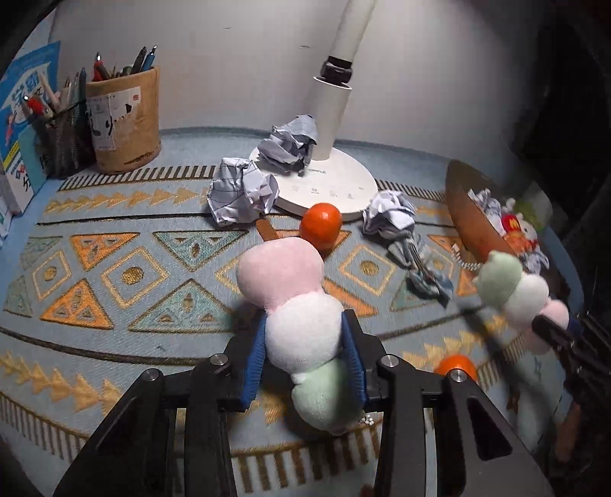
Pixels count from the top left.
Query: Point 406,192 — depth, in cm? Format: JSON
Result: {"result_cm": 32.7}
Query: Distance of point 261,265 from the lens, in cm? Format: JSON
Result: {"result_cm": 11.1}
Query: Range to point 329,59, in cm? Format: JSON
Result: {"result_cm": 19.0}
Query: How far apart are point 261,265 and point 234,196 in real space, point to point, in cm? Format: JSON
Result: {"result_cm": 9.7}
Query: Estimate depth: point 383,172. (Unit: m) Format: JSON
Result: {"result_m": 0.345}
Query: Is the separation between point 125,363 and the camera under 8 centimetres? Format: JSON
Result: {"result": false}
